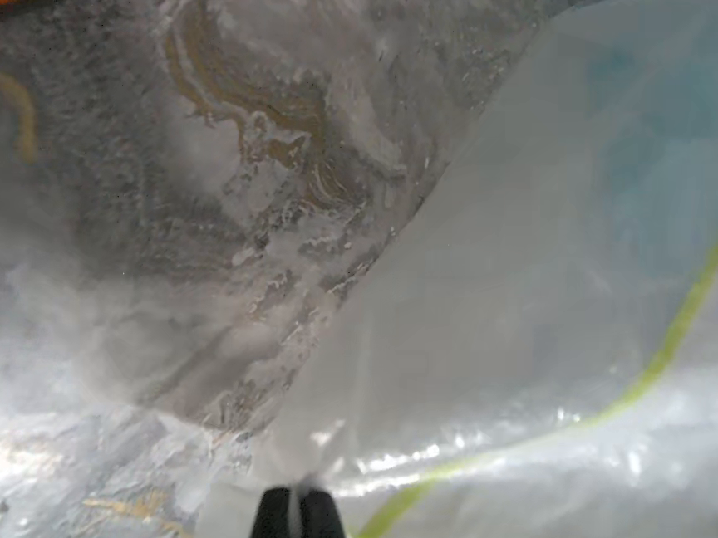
lens-to-spot at pixel [179, 320] distance: 0.132 m
lens-to-spot at pixel [282, 274] distance: 0.157 m
lens-to-spot at pixel [478, 69] distance: 0.204 m
lens-to-spot at pixel [184, 239] distance: 0.125 m
